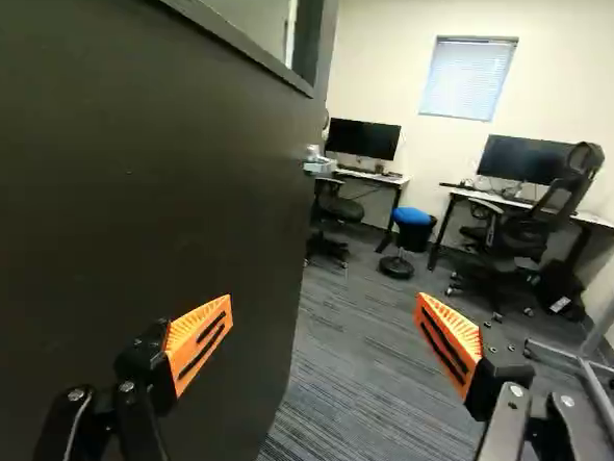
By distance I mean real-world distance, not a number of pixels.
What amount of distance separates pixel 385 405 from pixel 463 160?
2.484 metres

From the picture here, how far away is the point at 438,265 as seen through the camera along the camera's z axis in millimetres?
2547

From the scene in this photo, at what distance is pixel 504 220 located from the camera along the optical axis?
5.484 feet

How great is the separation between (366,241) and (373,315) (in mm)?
1401

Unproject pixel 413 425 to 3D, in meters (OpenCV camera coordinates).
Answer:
(0.458, 0.836, 0.985)

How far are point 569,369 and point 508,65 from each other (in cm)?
251.6

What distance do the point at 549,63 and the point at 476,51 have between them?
0.616 m

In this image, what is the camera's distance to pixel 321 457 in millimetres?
853

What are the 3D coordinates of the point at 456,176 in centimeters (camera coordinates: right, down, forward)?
(160.2, -57.8, 261.8)

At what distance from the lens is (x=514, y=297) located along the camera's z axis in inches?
82.58

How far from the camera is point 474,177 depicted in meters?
2.539

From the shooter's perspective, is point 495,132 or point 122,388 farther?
point 495,132

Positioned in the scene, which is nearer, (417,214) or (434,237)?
(417,214)

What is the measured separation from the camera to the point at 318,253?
8.165ft

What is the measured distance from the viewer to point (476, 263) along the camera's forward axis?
2.581m

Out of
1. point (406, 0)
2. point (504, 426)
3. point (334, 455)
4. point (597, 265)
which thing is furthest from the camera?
point (406, 0)

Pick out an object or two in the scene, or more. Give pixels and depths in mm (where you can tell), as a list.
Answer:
- blue-topped stool [412,216]: 1993 mm
- dark door [152,183]
- office chair [533,225]: 1591 mm
- small metal handle [316,163]

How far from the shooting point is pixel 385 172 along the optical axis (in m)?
2.969
